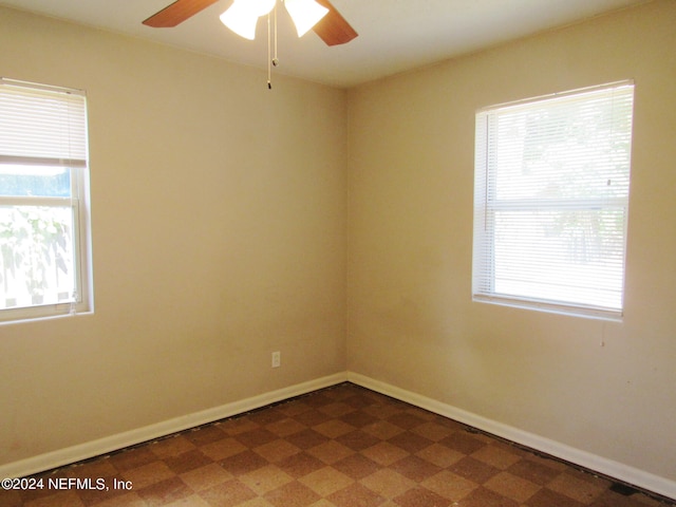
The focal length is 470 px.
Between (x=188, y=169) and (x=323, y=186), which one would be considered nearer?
(x=188, y=169)

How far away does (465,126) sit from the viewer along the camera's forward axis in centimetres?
314

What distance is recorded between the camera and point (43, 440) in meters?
2.60

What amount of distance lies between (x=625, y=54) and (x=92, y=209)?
3.03m

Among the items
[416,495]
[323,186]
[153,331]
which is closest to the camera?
[416,495]

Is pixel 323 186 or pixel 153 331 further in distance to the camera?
pixel 323 186

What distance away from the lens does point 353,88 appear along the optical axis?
3.91 meters

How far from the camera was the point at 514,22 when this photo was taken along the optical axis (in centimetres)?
258

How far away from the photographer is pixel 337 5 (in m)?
2.37

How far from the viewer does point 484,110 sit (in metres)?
3.04

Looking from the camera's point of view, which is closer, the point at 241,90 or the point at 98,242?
the point at 98,242

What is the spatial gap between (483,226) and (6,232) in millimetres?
2827

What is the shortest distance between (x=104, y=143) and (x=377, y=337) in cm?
243

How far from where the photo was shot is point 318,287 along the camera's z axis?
387cm

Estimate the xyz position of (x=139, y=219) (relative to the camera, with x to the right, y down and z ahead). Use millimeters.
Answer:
(-1224, -212, 2898)

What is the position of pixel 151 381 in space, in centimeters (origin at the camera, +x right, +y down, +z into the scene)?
(-119, 82, 300)

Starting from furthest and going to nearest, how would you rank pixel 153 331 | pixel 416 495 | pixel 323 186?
1. pixel 323 186
2. pixel 153 331
3. pixel 416 495

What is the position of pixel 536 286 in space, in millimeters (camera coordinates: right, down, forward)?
(1232, 207, 2918)

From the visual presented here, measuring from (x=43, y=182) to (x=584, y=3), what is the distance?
301 centimetres

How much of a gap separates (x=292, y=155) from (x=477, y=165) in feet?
4.58

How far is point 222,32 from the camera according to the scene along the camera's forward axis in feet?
9.02

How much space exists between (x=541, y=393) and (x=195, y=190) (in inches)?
99.8

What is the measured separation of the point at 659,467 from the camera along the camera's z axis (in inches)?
94.5
